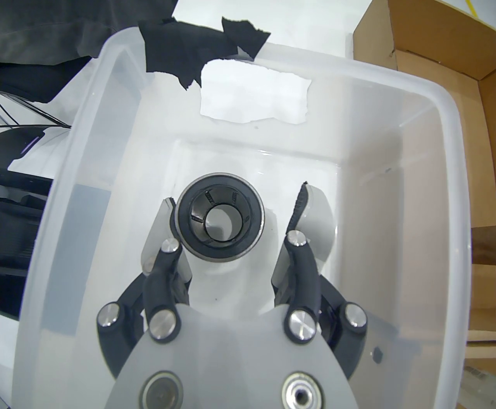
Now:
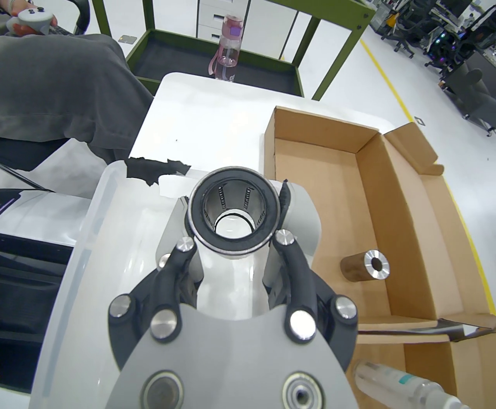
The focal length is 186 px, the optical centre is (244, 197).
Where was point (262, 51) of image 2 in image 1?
out of view
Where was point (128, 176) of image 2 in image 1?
[148, 67]
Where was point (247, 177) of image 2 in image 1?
moved
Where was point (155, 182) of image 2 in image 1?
[196, 80]
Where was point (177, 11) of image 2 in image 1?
out of view
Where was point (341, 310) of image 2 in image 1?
on the gripper
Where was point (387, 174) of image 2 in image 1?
out of view
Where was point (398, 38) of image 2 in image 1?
out of view
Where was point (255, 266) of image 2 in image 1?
[336, 232]
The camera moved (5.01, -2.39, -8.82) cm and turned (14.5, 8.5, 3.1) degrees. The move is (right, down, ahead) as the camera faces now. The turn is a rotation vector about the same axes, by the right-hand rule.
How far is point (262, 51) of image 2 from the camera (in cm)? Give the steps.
Same point in image 1: out of view, so can't triangulate
Estimated depth: about 156.7 cm
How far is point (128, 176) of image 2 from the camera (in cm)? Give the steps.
Same point in image 1: (148, 67)
Lens distortion: too large to triangulate
Estimated depth: about 20.5 cm
